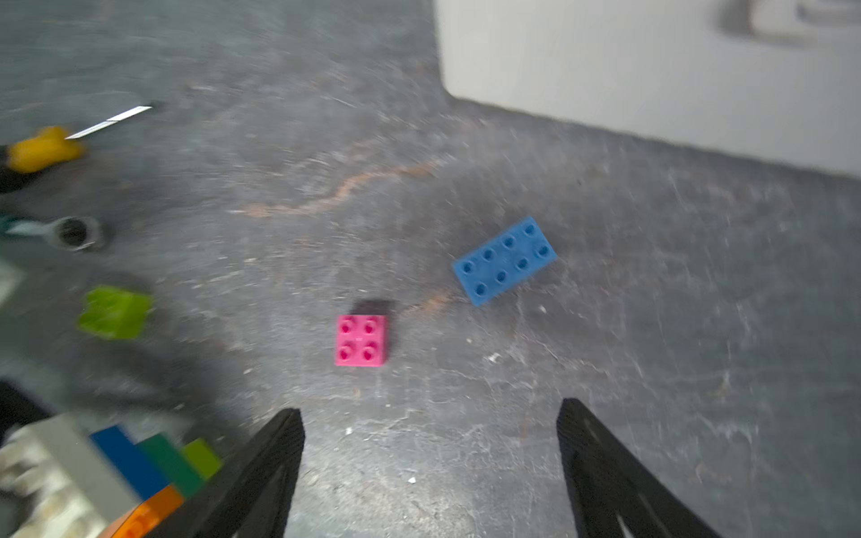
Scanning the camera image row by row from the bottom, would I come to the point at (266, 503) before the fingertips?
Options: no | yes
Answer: yes
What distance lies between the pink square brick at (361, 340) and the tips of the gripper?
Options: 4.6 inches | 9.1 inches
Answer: 4.6 inches
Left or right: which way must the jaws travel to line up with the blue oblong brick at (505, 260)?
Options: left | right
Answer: right
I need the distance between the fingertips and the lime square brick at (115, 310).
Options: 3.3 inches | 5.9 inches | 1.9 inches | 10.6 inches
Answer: 10.6 inches
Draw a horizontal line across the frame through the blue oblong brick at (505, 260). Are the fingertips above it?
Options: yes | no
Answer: no
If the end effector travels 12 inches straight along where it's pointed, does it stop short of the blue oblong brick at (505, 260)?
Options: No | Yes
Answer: No
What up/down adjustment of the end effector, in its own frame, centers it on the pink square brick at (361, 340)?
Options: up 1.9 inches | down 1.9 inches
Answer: down 1.9 inches
